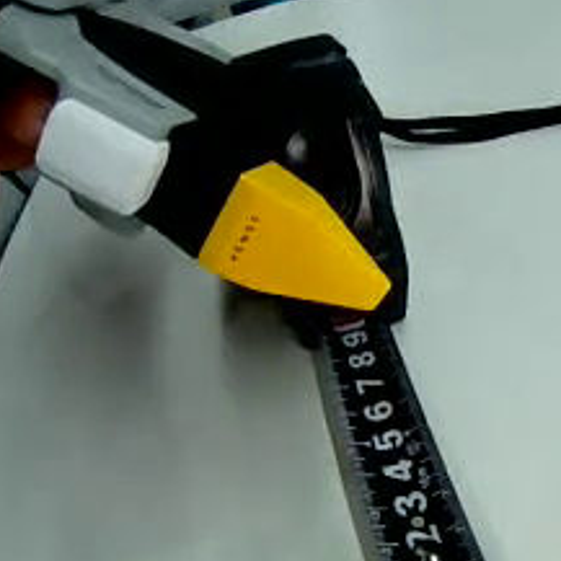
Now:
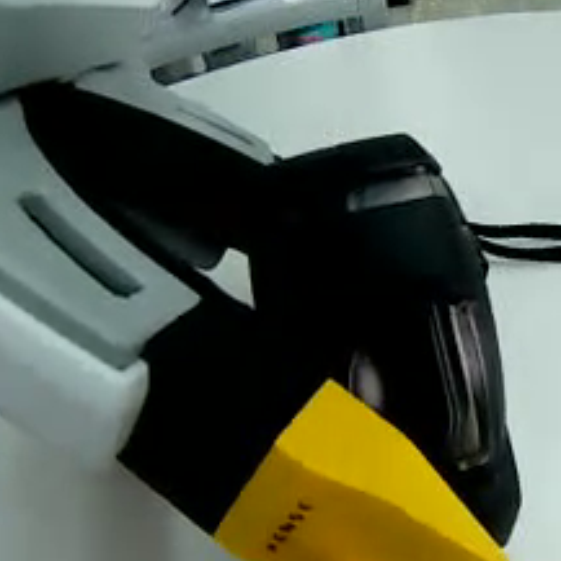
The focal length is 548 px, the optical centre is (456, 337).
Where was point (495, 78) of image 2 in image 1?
[424, 23]
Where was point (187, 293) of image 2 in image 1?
[190, 113]
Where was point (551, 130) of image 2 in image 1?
[467, 58]
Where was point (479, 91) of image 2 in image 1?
[409, 33]
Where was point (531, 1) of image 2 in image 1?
out of view
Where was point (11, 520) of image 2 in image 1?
[21, 370]
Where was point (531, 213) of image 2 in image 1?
[442, 114]
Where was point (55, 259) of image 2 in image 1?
[110, 87]
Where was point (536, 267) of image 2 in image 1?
[442, 149]
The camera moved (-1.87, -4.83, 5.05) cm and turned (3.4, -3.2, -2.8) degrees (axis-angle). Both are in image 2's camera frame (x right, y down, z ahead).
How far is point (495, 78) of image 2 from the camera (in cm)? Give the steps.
Same point in image 1: (424, 23)
Lens distortion: too large to triangulate
Depth by eye ≈ 34.9 cm
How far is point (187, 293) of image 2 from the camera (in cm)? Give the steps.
Same point in image 1: (190, 113)
Lens distortion: too large to triangulate
Depth by eye ≈ 7.9 cm
